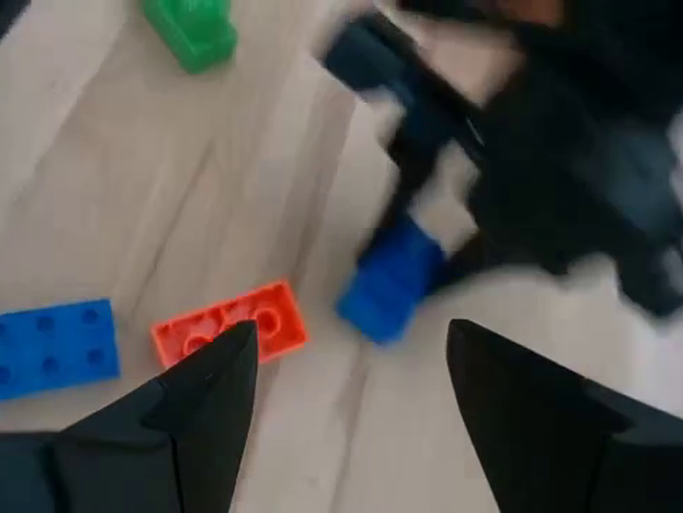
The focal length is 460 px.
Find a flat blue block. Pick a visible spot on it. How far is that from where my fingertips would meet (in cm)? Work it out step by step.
Where the fingertips would meet: pixel (353, 339), depth ≈ 10.9 cm
Flat blue block: pixel (19, 351), depth ≈ 17.1 cm
Forward = object depth − fingertip depth = 17.1 − 10.9 = 6.2 cm
Right of the fingertips ≈ -11.8 cm
Down from the fingertips ≈ 1.5 cm
Total distance = √(forward² + right² + down²) = √(6.2² + (-11.8)² + 1.5²) = 13.4 cm
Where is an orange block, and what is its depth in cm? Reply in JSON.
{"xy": [283, 327], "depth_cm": 21.1}
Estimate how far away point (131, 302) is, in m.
0.211
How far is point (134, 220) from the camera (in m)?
0.223
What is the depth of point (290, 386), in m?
0.224
